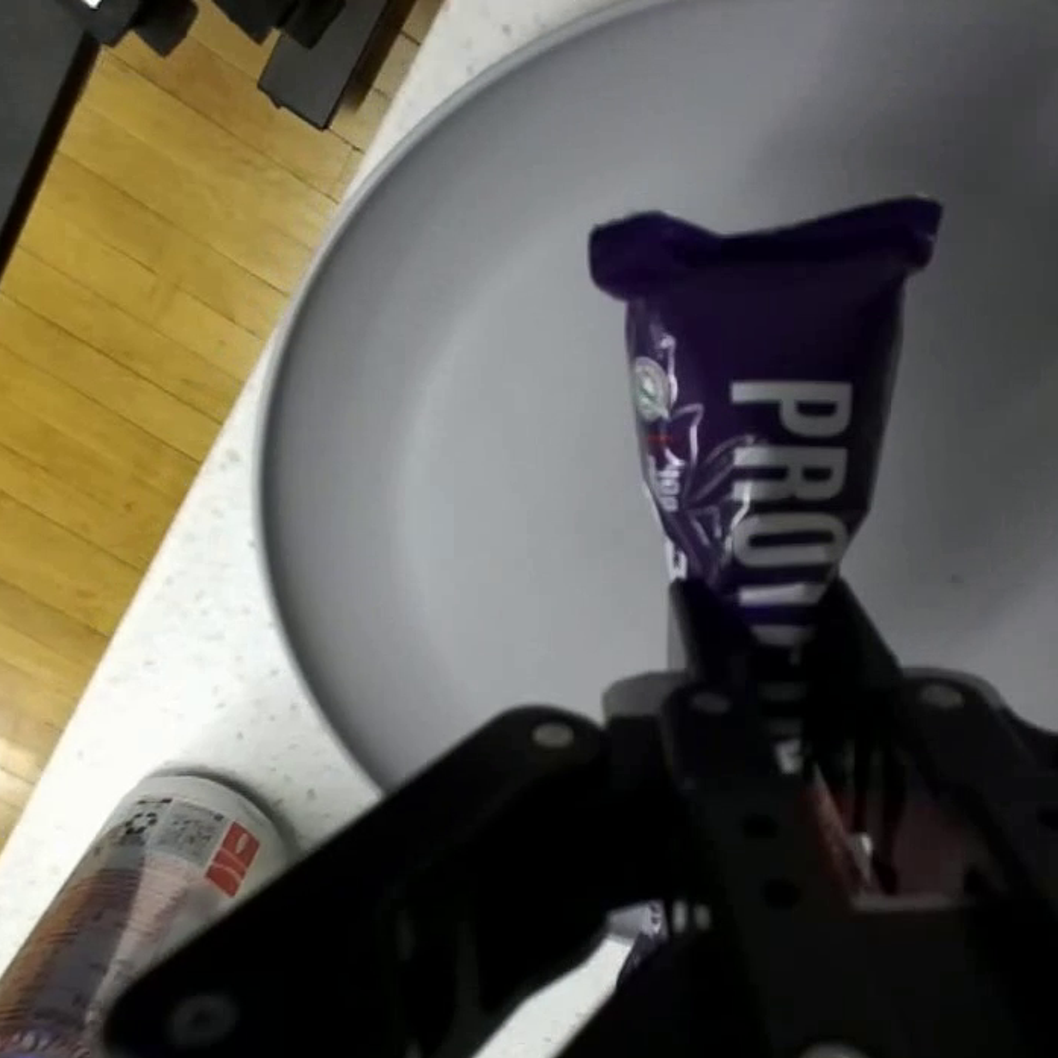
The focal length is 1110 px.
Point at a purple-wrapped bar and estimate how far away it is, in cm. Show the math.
Location: (771, 365)
Endpoints: (765, 230), (789, 648)
Apparent size = sqrt((789 - 765)^2 + (648 - 230)^2) = 419 px
Physical size ≈ 5.5 cm
Distance from the camera = focal length * physical size / apparent size = 1110 * 5.5 / 419 = 14.6 cm
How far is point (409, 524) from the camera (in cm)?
28.9
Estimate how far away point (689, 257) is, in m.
0.133
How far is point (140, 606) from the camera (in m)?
0.314
